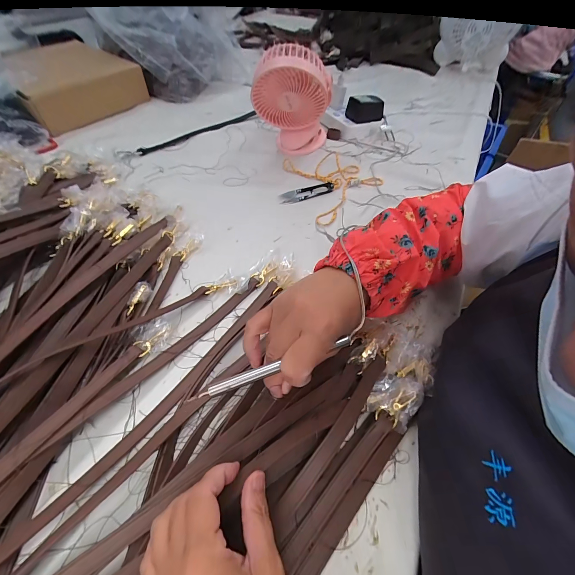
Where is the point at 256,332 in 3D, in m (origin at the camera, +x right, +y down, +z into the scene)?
(-0.027, 0.040, 0.257)

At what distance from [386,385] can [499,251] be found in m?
0.17

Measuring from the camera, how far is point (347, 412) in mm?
274

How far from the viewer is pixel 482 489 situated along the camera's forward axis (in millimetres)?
184

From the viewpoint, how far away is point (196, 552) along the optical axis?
0.18 m

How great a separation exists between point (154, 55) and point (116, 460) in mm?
776

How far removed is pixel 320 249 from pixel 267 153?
299 millimetres

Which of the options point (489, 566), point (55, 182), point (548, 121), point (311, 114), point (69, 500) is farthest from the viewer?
point (548, 121)

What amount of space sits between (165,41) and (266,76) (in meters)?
0.31

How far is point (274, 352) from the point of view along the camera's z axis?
0.24 m

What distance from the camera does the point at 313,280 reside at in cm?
27.4

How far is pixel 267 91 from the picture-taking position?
0.50 m

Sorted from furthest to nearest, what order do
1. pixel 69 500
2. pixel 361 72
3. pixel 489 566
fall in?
1. pixel 361 72
2. pixel 69 500
3. pixel 489 566

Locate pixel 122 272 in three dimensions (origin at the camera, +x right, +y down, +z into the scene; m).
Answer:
(-0.223, -0.021, 0.390)

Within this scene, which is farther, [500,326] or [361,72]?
[361,72]

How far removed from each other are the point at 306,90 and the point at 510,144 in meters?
1.70

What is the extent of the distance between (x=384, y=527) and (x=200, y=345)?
0.25 meters

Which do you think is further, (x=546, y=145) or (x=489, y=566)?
(x=546, y=145)

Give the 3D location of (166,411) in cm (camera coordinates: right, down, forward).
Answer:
(-12.8, 13.1, 30.3)

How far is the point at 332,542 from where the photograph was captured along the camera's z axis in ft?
0.78

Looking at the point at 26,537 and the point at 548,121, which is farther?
the point at 548,121

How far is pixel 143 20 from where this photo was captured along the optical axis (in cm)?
62.5

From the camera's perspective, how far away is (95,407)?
0.936ft
